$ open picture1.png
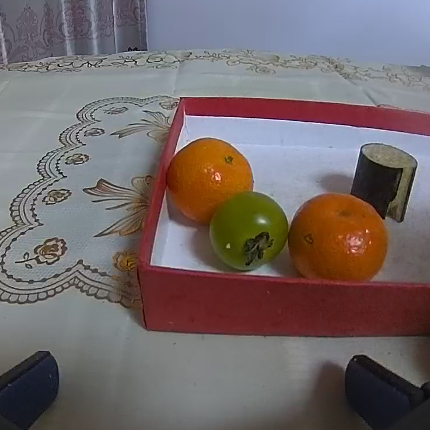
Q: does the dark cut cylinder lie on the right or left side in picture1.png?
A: right
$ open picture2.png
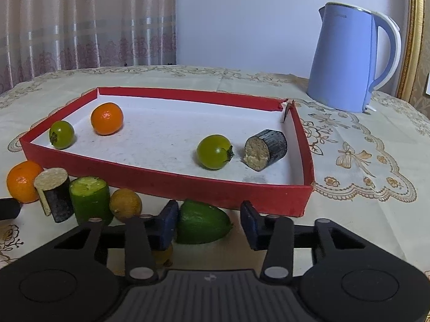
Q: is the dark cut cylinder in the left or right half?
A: left
